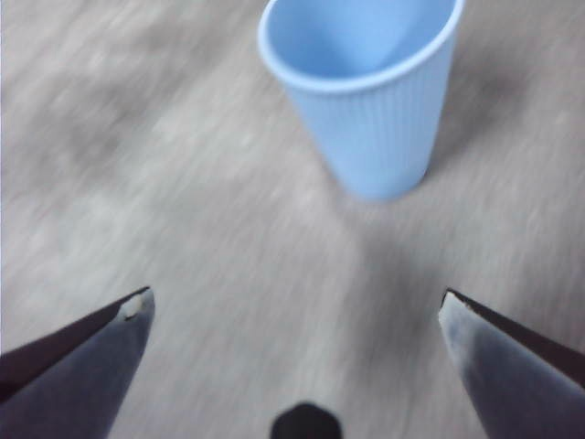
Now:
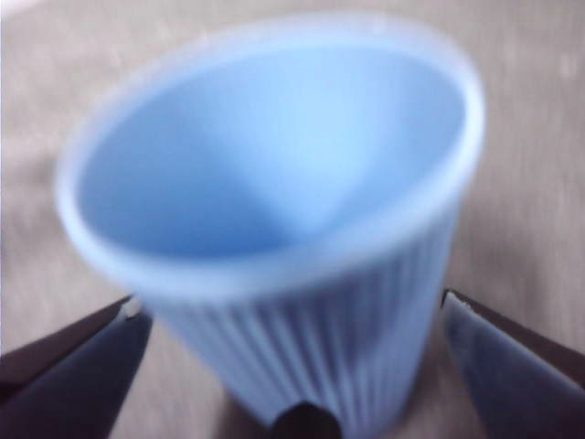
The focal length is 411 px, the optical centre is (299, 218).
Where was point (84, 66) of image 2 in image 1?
out of view
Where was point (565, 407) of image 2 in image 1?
on the gripper
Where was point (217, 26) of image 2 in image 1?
out of view
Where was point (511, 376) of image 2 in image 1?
on the gripper
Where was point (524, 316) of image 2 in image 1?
[507, 122]
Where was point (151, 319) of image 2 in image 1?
on the gripper
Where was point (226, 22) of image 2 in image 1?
out of view
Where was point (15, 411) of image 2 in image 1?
on the gripper
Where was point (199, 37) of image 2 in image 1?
out of view
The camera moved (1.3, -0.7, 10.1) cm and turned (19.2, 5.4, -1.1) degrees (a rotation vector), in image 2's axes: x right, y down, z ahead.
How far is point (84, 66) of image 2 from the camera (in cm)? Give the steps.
Match in image 1: out of view, so can't triangulate
Depth ≈ 47.0 cm
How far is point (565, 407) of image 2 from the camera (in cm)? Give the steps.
Match in image 1: it moves with the camera, so can't triangulate
Depth ≈ 8.2 cm
